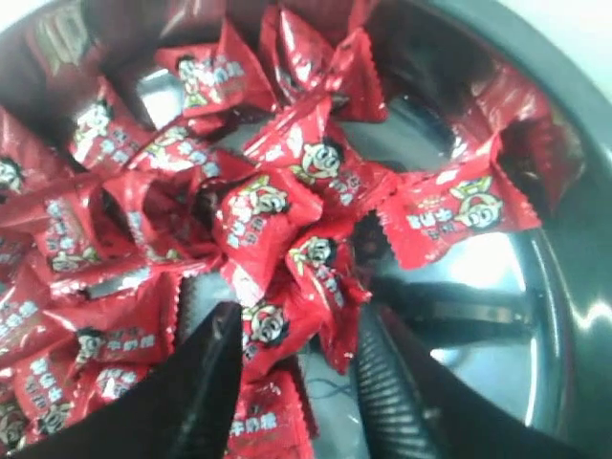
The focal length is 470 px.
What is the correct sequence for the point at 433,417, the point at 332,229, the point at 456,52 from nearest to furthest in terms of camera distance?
the point at 433,417 < the point at 456,52 < the point at 332,229

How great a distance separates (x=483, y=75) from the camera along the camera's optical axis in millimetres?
118

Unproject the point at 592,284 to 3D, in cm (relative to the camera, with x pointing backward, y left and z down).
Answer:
(-12.7, -7.7, 2.0)

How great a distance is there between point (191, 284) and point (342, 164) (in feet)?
0.219

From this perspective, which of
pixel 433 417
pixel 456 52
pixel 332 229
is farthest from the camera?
pixel 332 229

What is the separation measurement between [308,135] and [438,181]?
0.127 ft

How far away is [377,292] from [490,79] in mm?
70

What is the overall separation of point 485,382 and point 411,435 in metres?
0.086

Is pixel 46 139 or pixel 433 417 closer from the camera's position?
pixel 433 417

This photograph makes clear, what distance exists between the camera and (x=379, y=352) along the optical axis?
0.095 meters

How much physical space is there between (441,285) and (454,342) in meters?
0.018

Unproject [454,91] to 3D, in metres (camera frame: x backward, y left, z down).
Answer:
(-0.130, -0.041, -0.032)

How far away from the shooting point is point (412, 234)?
0.457 ft

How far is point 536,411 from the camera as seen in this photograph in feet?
0.471

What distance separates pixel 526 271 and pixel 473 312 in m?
0.020

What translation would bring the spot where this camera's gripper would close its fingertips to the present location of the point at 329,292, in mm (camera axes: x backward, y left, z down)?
(-11, -7, -9)

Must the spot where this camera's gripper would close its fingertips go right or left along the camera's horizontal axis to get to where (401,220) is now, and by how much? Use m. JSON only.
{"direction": "right", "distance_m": 0.029}

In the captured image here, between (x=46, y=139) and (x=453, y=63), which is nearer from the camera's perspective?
(x=453, y=63)

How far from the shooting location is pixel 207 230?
0.482 feet

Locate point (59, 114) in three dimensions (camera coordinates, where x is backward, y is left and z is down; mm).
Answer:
(-152, 78, -30)

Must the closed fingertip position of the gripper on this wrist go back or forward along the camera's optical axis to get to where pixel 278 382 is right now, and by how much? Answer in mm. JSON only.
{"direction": "forward", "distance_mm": 28}

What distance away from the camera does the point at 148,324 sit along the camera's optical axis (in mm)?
148

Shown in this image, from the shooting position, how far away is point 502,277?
144 mm

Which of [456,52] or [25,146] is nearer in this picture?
[456,52]

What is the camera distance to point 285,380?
0.488ft

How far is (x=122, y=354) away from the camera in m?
0.145

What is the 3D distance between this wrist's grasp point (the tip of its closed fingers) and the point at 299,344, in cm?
2.6
